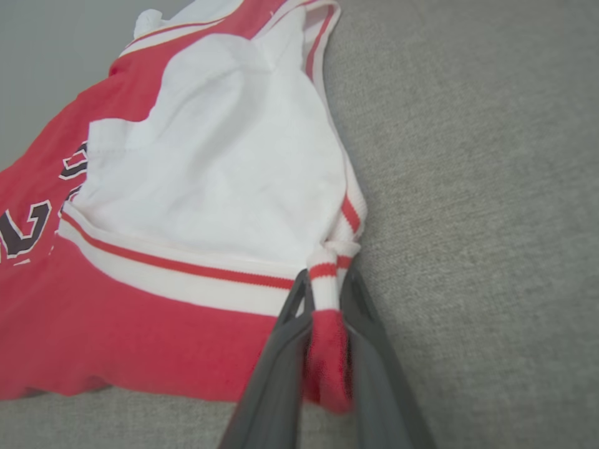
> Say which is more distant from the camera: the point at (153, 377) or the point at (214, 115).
point at (214, 115)
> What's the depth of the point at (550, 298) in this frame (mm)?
70
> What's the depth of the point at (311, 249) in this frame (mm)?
97
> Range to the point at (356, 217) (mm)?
98
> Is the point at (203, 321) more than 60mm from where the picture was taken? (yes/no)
yes
